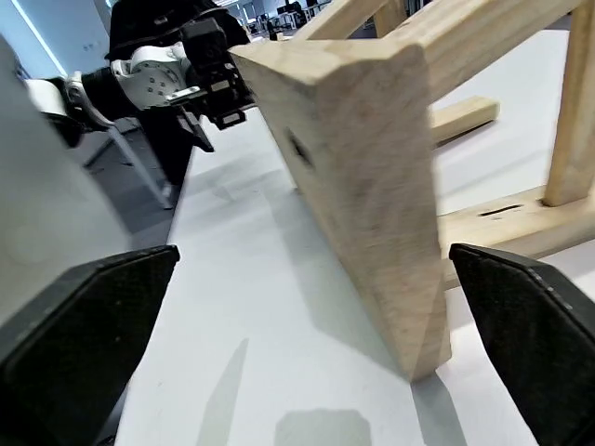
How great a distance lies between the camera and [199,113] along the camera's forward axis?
1.134ft

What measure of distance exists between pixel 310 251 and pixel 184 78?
284mm

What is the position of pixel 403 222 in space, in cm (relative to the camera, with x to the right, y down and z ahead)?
(2.9, -0.4, 8.7)

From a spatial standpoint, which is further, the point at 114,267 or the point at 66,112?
the point at 66,112

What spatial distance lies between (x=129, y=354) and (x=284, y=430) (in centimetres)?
10.2

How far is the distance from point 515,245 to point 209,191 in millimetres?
353

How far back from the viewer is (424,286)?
10.3 centimetres

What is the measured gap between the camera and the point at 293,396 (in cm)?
15.3

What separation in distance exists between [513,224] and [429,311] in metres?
0.092

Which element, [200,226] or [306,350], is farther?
[200,226]

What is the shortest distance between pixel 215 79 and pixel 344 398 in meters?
0.330

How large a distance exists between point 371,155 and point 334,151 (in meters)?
0.010

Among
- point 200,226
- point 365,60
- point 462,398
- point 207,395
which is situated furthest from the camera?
point 200,226

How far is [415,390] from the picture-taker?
135 millimetres

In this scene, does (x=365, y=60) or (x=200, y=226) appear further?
(x=200, y=226)

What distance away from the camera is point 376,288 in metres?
0.098

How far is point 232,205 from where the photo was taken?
0.342 meters

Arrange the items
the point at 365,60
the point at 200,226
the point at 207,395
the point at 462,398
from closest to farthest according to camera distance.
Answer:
the point at 365,60 → the point at 462,398 → the point at 207,395 → the point at 200,226

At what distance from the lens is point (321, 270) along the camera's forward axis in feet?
0.713

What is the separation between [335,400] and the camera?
0.473ft

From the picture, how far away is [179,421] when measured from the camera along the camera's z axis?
16.1 centimetres

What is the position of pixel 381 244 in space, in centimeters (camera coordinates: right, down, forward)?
(2.3, 0.2, 8.9)

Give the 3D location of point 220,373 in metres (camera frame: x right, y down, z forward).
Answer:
(-0.055, 0.085, 0.177)
